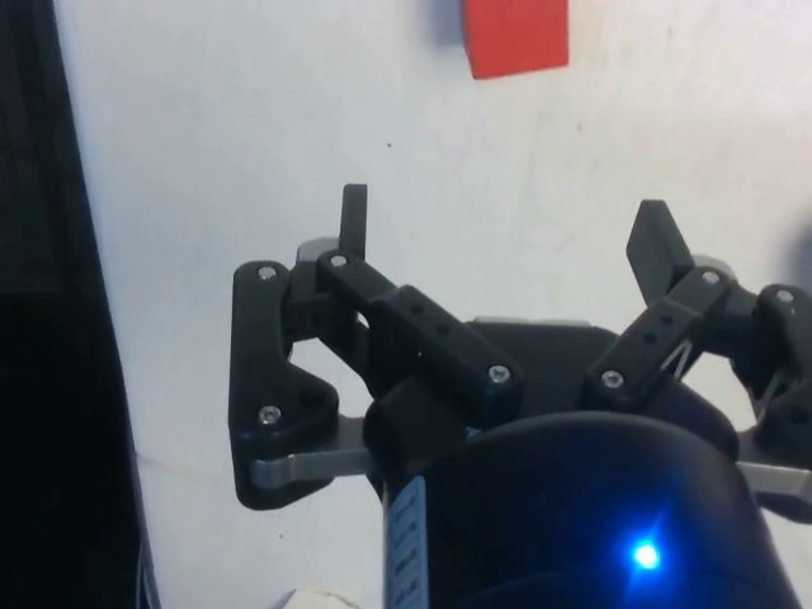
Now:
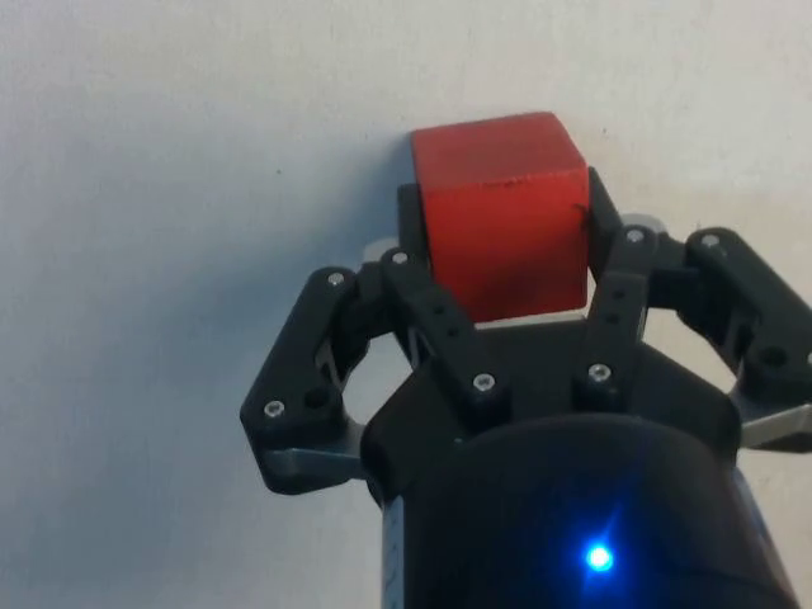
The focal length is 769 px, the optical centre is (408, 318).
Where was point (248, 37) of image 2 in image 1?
out of view
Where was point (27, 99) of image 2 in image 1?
out of view
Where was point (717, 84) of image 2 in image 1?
out of view
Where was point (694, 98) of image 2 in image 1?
out of view
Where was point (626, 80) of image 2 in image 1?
out of view
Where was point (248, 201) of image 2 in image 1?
out of view
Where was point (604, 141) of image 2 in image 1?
out of view
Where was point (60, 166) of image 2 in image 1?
out of view
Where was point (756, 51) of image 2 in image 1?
out of view
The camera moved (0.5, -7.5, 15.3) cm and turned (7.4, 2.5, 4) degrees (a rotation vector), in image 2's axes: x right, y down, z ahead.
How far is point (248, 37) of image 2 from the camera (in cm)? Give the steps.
In image 1: out of view, so can't triangulate
Depth by eye ≈ 23.5 cm
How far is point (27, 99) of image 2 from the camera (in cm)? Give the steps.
In image 1: out of view, so can't triangulate
Depth by eye ≈ 23.7 cm
